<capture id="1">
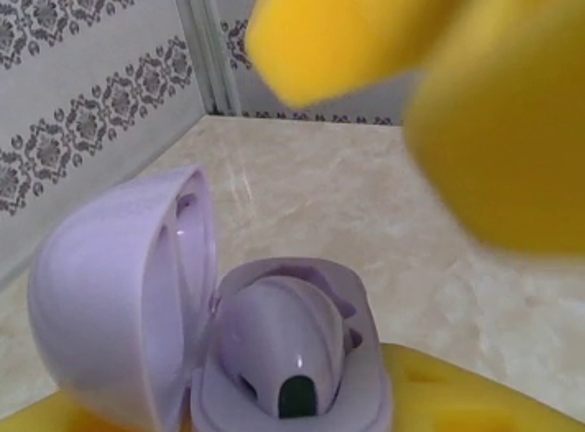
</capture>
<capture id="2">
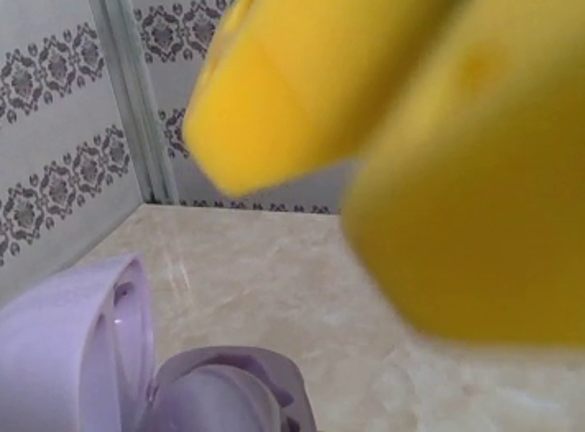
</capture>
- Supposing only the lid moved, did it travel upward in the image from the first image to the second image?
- no
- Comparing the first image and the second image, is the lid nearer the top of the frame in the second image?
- no
